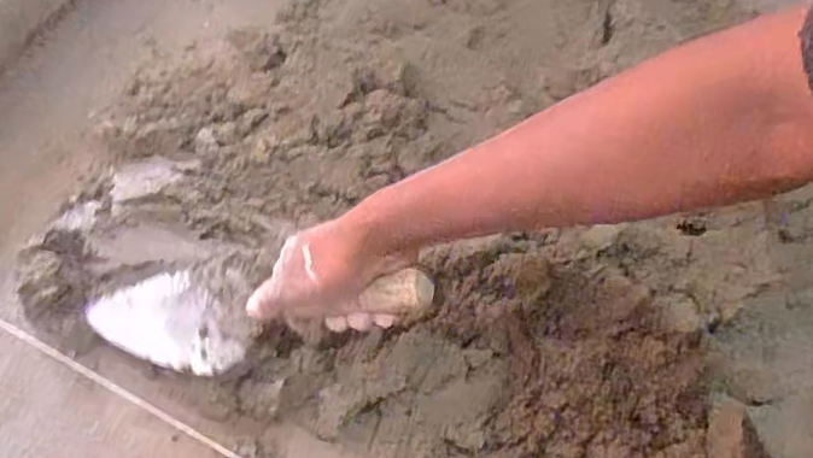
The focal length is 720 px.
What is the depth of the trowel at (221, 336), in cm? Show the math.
Edge pixels: (85, 308), (428, 306)
Actual span ≈ 26.8 cm
Span in the image = sqrt((428 - 85)^2 + (308 - 306)^2) = 343 px
Distance = focal length * actual span / span in the image = 720 * 26.8 / 343 = 56.3 cm
